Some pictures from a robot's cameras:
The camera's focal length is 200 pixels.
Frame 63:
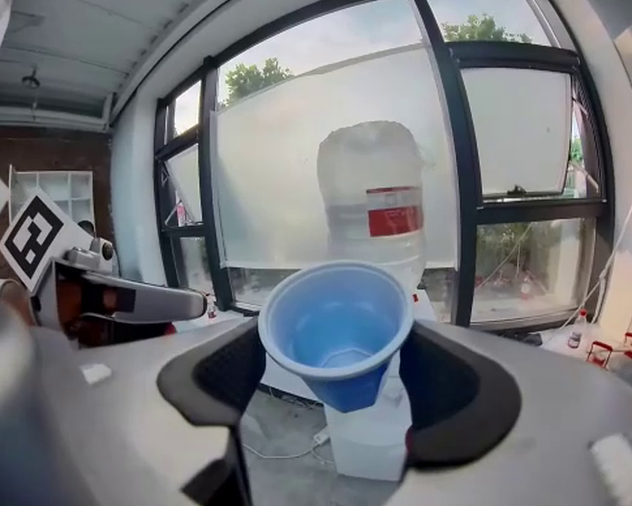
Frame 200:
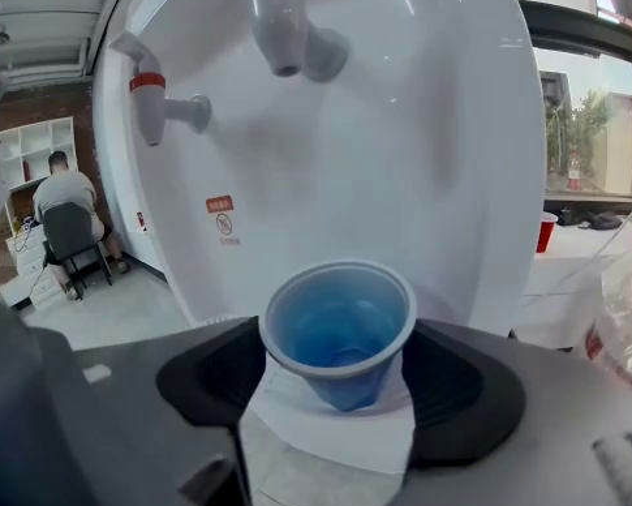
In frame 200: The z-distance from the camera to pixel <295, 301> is 10 centimeters.
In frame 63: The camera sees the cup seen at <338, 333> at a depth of 12 centimeters.
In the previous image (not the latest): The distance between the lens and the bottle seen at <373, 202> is 37 centimeters.
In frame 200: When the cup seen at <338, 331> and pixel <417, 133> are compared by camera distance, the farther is the cup seen at <338, 331>.
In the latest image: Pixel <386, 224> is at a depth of 10 centimeters.
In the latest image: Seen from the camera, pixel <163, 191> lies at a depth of 15 centimeters.
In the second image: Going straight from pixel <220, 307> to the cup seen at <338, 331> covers 14 centimeters.
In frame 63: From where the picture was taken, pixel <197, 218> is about 162 centimeters away.
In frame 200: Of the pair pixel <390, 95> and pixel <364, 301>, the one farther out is pixel <364, 301>.
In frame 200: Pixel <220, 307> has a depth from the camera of 20 centimeters.
